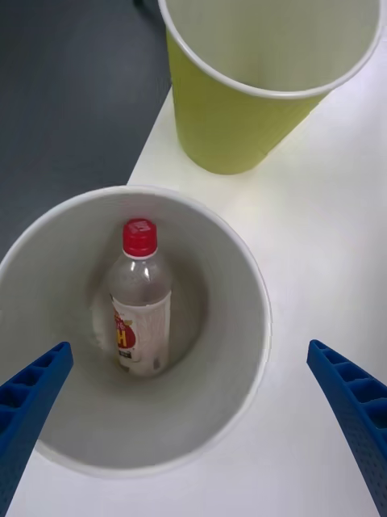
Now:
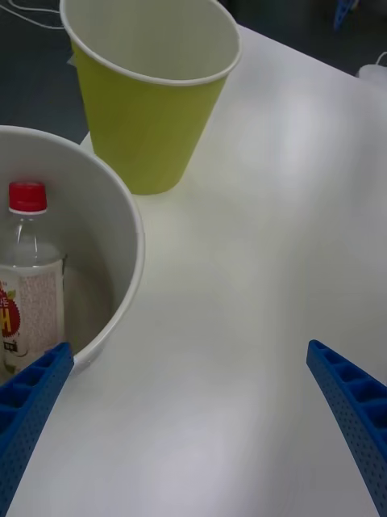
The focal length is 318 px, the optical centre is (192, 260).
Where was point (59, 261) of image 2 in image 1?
[169, 293]
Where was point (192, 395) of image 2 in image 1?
[274, 380]
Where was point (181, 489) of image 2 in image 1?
[263, 454]
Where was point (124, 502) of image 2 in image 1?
[217, 461]
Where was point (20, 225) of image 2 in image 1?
[134, 266]
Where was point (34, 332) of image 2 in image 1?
[146, 348]
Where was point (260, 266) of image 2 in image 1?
[347, 253]
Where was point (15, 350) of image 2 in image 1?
[129, 357]
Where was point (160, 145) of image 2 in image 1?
[258, 140]
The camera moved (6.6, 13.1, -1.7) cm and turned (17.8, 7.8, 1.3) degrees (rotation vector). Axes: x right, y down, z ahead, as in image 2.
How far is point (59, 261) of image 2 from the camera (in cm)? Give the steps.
Same point in image 1: (169, 293)
Lens distortion: small
Without the rotation = (169, 293) rotated by (-17.8, -7.8, -1.3) degrees = (122, 403)
Parallax in y = 403 − 261 = 142 px
Pixels from centre = 403 − 260 = 143 px
Depth = (focal length × move down − pixels from centre × move ahead) ÷ parallax = (318 × 13.1 − 143 × (-1.7)) ÷ 142 = (4165.8 − (-243.1)) ÷ 142 = 4408.9 ÷ 142 = 31.0 cm
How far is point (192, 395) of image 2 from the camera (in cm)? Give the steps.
Same point in image 1: (274, 380)
Lens distortion: small
Without the rotation = (274, 380) rotated by (-17.8, -7.8, -1.3) degrees = (244, 505)
Parallax in y = 505 − 395 = 110 px
Pixels from centre = 505 − 260 = 245 px
Depth = (focal length × move down − pixels from centre × move ahead) ÷ parallax = (318 × 13.1 − 245 × (-1.7)) ÷ 110 = (4165.8 − (-416.5)) ÷ 110 = 4582.3 ÷ 110 = 41.7 cm
